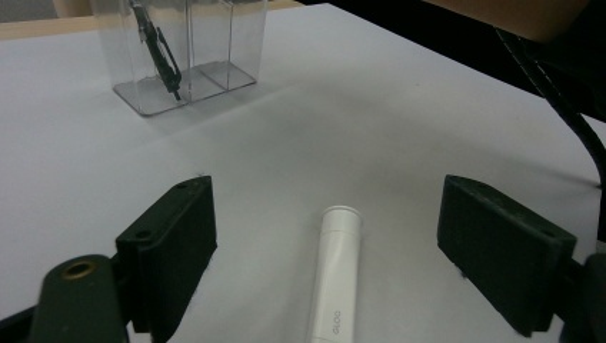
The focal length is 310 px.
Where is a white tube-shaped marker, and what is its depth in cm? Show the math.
Pixel: (336, 276)
Endpoints: (316, 273), (355, 276)
Size in pixels = sqrt((355 - 316)^2 + (276 - 273)^2) = 39 px
Real size: about 2.1 cm
Depth = focal length * real size / size in pixels = 310 * 2.1 / 39 = 16.7 cm
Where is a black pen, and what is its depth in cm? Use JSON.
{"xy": [157, 49], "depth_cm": 22.2}
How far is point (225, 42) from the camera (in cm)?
26.3
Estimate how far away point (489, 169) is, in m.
0.295
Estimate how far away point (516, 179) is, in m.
0.292
